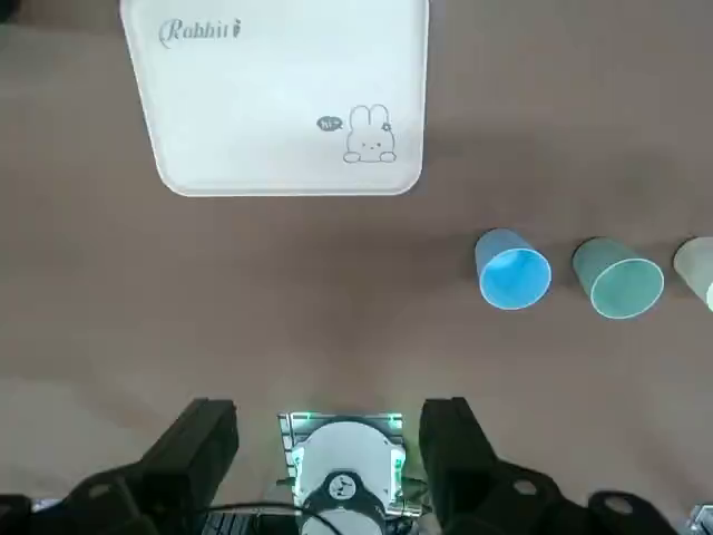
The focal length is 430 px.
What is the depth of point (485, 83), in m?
0.454
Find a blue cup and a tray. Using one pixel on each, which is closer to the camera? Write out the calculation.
Blue cup: pixel (513, 269), depth: about 52.9 cm
Tray: pixel (280, 100), depth: about 47.1 cm
Depths: 47.1 < 52.9
Closer to the camera: tray
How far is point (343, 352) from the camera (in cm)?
62.7
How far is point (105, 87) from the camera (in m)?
0.471
